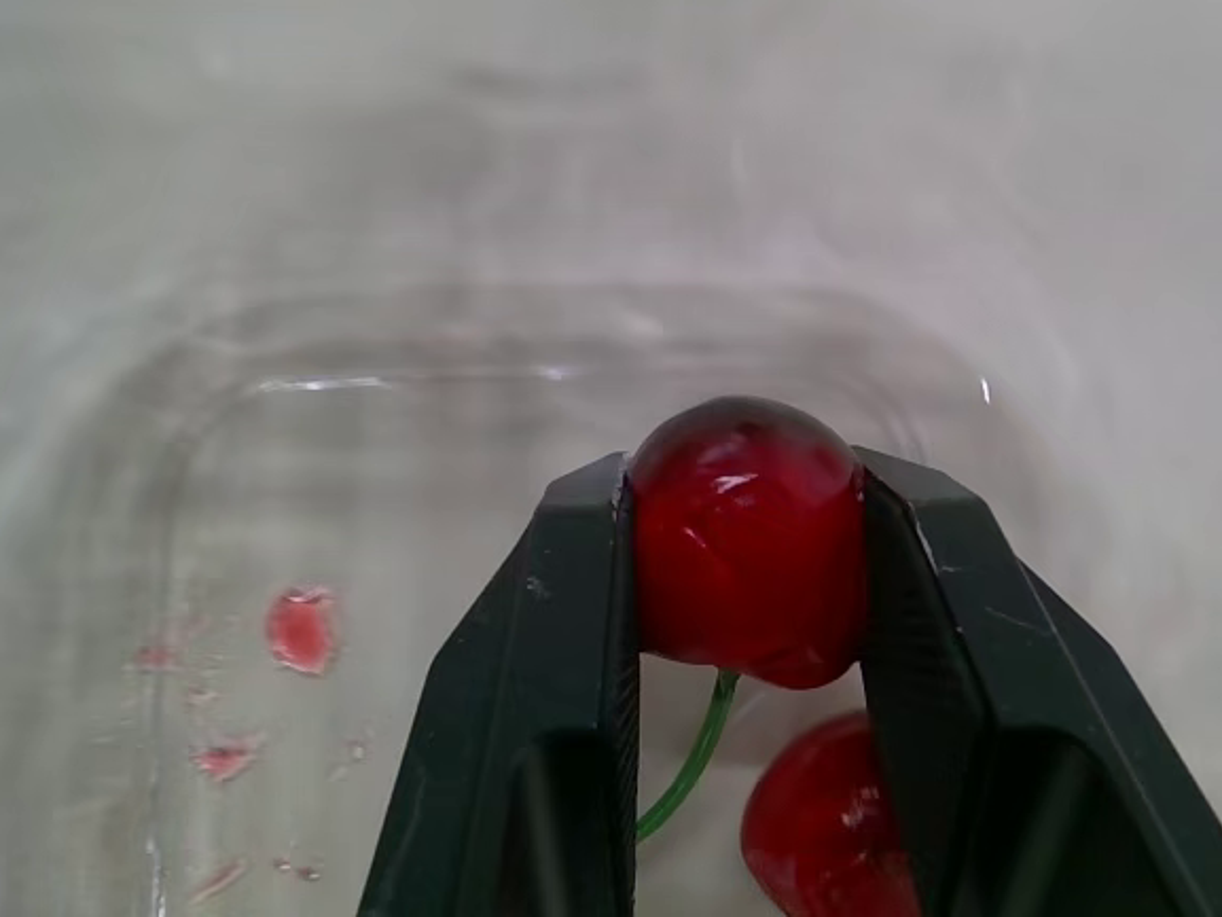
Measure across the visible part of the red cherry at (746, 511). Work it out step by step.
Real span ~ 2.9 cm
Edge pixels: (742, 398), (752, 673)
Span in the image = sqrt((752 - 742)**2 + (673 - 398)**2) = 275 px
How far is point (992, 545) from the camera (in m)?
0.071
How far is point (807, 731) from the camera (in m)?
0.096
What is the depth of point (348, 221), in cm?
11.6
